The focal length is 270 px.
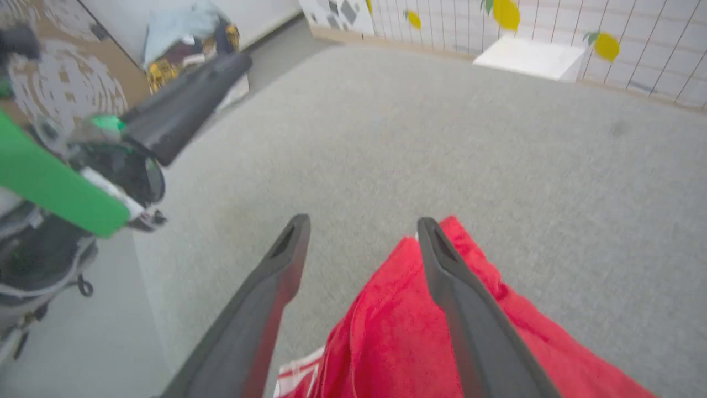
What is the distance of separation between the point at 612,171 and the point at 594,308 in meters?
0.112

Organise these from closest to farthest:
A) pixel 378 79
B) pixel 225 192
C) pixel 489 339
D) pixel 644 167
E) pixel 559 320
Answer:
pixel 489 339 → pixel 559 320 → pixel 644 167 → pixel 225 192 → pixel 378 79

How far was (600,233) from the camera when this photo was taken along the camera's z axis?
0.576ft

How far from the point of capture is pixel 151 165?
158mm

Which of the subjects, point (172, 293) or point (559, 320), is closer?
point (559, 320)

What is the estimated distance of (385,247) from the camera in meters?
0.216

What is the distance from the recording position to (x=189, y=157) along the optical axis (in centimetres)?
41.4

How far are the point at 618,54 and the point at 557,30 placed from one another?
0.147 meters

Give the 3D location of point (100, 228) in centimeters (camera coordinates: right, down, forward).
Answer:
(-13.1, 1.6, 13.6)

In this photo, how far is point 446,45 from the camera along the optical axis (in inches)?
36.43

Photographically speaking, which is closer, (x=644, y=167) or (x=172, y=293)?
(x=644, y=167)

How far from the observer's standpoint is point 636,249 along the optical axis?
16.4 centimetres

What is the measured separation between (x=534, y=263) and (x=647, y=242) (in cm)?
6.9

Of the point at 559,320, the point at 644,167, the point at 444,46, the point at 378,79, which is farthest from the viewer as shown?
the point at 444,46

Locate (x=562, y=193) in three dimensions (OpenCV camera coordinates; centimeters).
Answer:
(15.4, -0.3, 20.0)

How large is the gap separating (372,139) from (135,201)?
0.218 metres

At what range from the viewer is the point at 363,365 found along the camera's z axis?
6.59 inches

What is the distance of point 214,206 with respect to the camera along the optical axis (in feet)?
1.044

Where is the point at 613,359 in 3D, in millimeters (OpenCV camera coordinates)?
(137, 85, 137)

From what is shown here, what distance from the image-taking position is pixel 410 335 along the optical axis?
17.1 cm

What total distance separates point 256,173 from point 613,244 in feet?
1.080

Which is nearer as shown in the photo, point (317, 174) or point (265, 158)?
point (317, 174)

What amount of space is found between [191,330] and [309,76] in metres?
0.395
